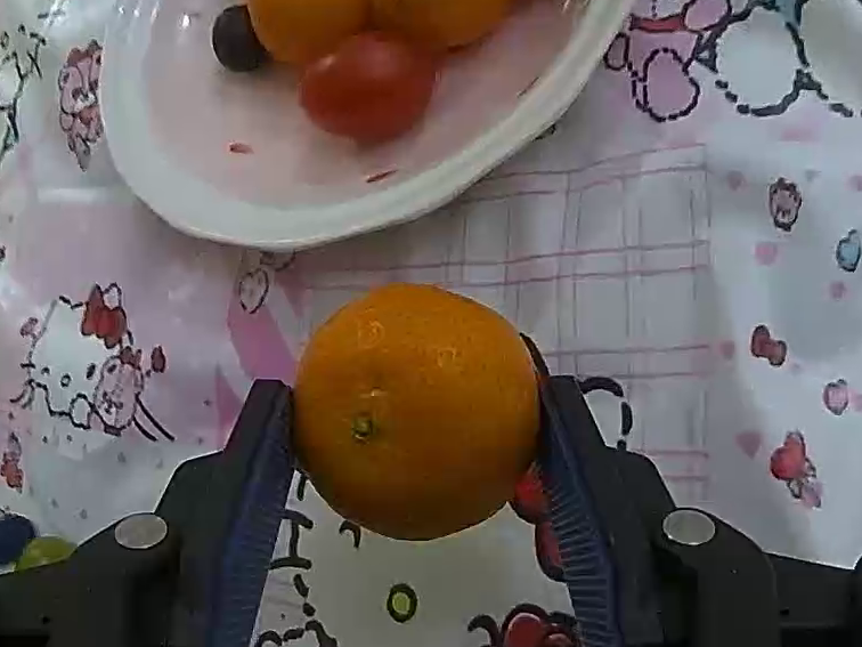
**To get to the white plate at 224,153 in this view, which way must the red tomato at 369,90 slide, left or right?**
left

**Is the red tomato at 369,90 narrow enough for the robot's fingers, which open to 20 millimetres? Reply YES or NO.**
NO

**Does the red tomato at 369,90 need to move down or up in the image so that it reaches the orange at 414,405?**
down

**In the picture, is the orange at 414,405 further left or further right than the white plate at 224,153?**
right

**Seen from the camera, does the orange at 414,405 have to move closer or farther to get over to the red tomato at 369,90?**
farther

